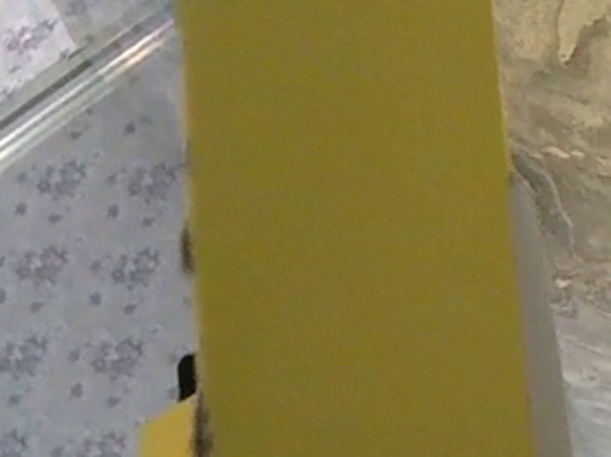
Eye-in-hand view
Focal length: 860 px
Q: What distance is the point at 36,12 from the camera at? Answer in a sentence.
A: The estimated depth of the point at 36,12 from the camera is 30.6 inches.
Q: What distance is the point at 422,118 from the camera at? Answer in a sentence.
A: The estimated depth of the point at 422,118 from the camera is 2.9 inches.
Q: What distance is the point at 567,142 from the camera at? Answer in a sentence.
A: The estimated depth of the point at 567,142 from the camera is 8.0 inches.
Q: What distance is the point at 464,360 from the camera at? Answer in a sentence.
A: The estimated depth of the point at 464,360 from the camera is 2.9 inches.
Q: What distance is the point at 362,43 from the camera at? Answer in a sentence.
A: The estimated depth of the point at 362,43 from the camera is 2.9 inches.
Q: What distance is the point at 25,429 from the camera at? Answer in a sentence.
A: The estimated depth of the point at 25,429 from the camera is 31.9 inches.
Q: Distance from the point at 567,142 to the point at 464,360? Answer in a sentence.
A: Measured point to point, the point at 464,360 and the point at 567,142 are 5.6 inches apart.
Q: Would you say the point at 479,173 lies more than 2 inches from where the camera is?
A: yep
